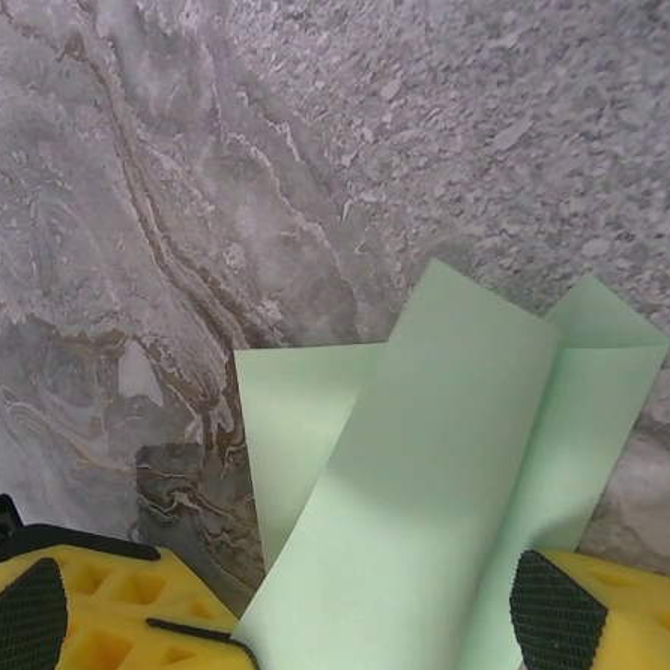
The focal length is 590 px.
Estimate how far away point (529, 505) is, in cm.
9.2
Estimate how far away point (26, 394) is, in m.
0.221
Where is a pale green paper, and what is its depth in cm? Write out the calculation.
Position in the image: (352, 627)
Endpoints: (320, 475), (483, 560)
Size in pixels = sqrt((483 - 320)^2 + (560 - 475)^2) = 184 px
Actual size ≈ 3.0 cm
Depth = focal length * actual size / size in pixels = 590 * 3.0 / 184 = 9.6 cm
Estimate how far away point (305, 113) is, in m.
0.110
